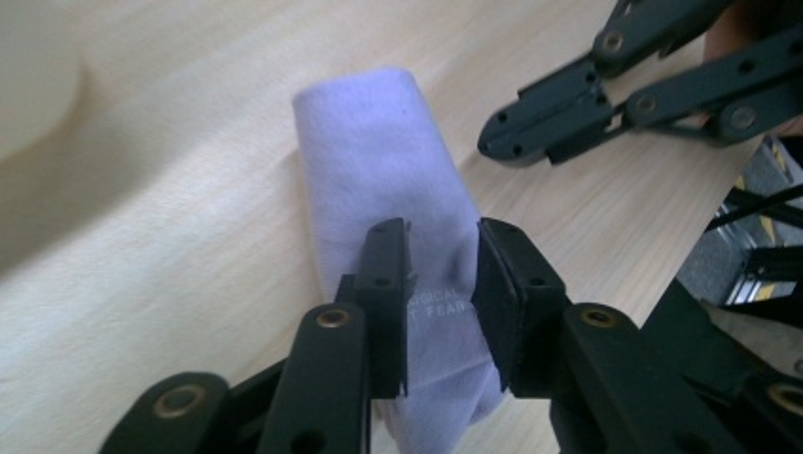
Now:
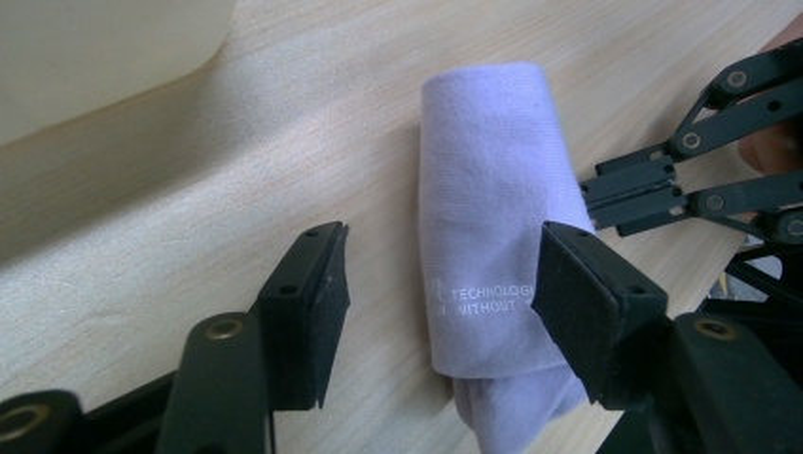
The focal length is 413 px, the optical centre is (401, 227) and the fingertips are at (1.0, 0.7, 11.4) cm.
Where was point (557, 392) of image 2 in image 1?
[473, 393]
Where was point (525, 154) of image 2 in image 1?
[400, 162]
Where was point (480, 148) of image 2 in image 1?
[352, 163]
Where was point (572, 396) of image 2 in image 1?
[491, 392]
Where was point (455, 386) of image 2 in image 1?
[380, 407]
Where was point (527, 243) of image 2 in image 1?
[420, 249]
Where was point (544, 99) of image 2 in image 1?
[412, 103]
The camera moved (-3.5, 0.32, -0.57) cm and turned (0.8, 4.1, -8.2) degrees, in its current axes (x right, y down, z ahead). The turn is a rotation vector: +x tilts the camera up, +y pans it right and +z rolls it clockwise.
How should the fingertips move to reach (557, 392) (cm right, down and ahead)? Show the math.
Same point in image 1: (473, 393)
Lens distortion: small
Corrected for the turn = (473, 393) rotated by (-0.8, -4.1, 8.2) degrees = (419, 405)
Disparity in x = 419 - 557 = -138 px
Pixels from centre = 419 - 401 = 18 px
Depth = (focal length * move right - pixels from centre * move ahead) / disparity = (413 * (-3.5) - 18 * (-0.57)) / (-138) = (-1445.5 - (-10.26)) / (-138) = -1435.24 / (-138) = 10.4 cm
Right of the camera = (x - centre x) * depth / focal length = (557 - 401) * 10.4 / 413 = 3.9 cm
Down from the camera = (y - centre y) * depth / focal length = (392 - 227) * 10.4 / 413 = 4.2 cm
Offset = (right, down, depth) - fingertips = (3.9, 4.2, 10.4) - (1.0, 0.7, 11.4) = (2.9, 3.5, -1.0) cm
Between the fingers? no
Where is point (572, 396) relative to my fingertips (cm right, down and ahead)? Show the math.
Same point in image 1: (491, 392)
Lens distortion: small
Corrected for the turn = (491, 392) rotated by (-0.8, -4.1, 8.2) degrees = (436, 406)
Disparity in x = 436 - 572 = -136 px
Pixels from centre = 436 - 401 = 35 px
Depth = (focal length * move right - pixels from centre * move ahead) / disparity = (413 * (-3.5) - 35 * (-0.57)) / (-136) = (-1445.5 - (-19.95)) / (-136) = -1425.55 / (-136) = 10.5 cm
Right of the camera = (x - centre x) * depth / focal length = (572 - 401) * 10.5 / 413 = 4.3 cm
Down from the camera = (y - centre y) * depth / focal length = (396 - 227) * 10.5 / 413 = 4.3 cm
Offset = (right, down, depth) - fingertips = (4.3, 4.3, 10.5) - (1.0, 0.7, 11.4) = (3.3, 3.6, -0.9) cm
Between the fingers? no
